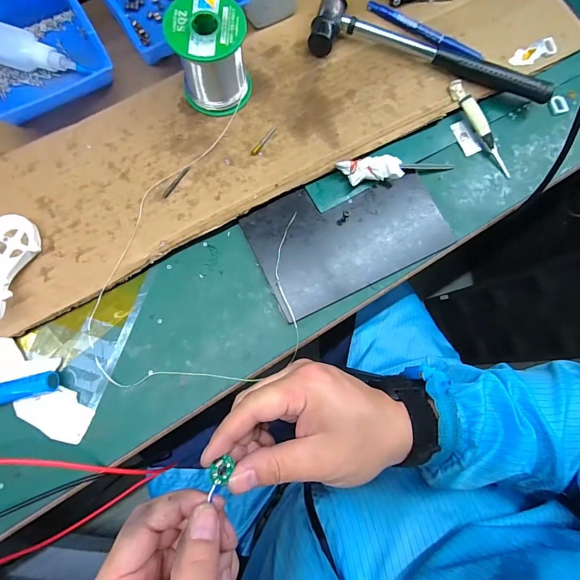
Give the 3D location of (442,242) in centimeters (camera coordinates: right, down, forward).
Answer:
(15.3, -4.7, 34.1)

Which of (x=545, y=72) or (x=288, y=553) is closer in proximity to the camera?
(x=288, y=553)

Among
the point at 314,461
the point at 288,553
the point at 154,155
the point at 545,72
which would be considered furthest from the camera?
the point at 545,72

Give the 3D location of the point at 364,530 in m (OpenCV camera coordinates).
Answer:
(0.056, 0.182, 0.257)

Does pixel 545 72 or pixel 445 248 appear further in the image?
pixel 545 72

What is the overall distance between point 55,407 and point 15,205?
190 mm

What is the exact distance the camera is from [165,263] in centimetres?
32.7

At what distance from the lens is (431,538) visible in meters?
0.247

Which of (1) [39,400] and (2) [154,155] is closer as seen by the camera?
(1) [39,400]

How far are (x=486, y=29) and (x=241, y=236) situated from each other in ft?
1.181

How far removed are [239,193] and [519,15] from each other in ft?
1.243

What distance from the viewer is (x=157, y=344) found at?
0.314 meters

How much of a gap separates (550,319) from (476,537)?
701 millimetres

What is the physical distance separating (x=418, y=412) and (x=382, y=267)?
14.3 cm

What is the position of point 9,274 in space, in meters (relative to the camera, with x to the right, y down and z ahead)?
(-0.242, -0.014, 0.293)

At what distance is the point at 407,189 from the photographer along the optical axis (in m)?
0.354

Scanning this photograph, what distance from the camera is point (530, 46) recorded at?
14.68 inches

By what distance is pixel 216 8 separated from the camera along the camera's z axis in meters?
0.291

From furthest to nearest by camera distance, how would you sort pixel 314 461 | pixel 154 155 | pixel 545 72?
pixel 545 72, pixel 154 155, pixel 314 461

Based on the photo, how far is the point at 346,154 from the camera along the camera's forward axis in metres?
0.344

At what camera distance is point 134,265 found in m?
0.316

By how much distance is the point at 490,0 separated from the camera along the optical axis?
1.265ft

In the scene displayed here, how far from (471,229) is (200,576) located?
0.360 metres
